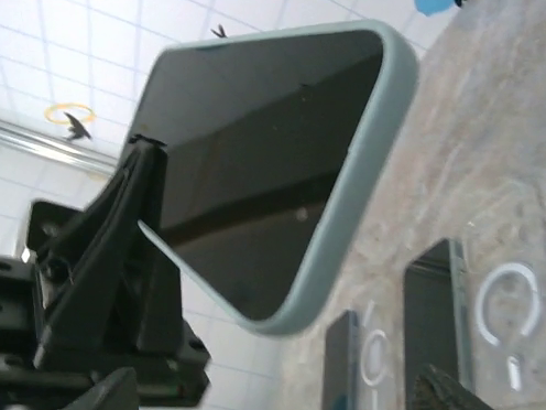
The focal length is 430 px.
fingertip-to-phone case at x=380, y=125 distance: 6 centimetres.
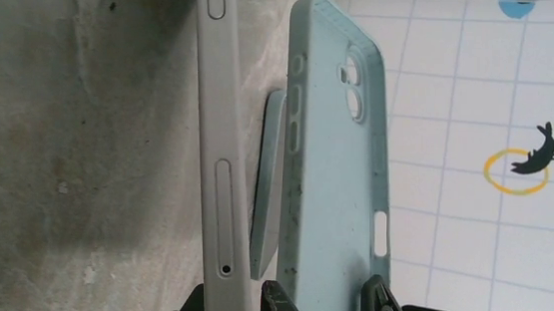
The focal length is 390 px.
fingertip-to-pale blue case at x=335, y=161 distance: 9 centimetres.
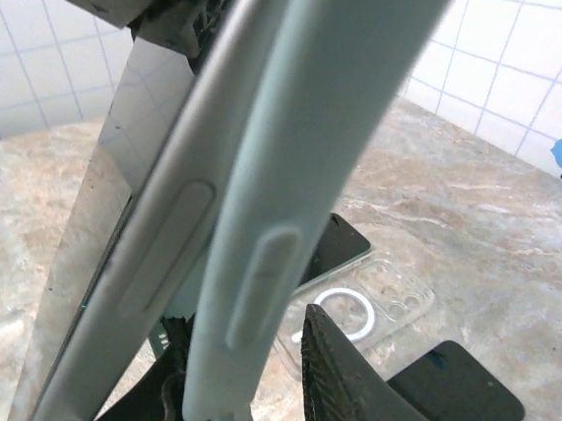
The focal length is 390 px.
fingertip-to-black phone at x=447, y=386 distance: 27 centimetres.
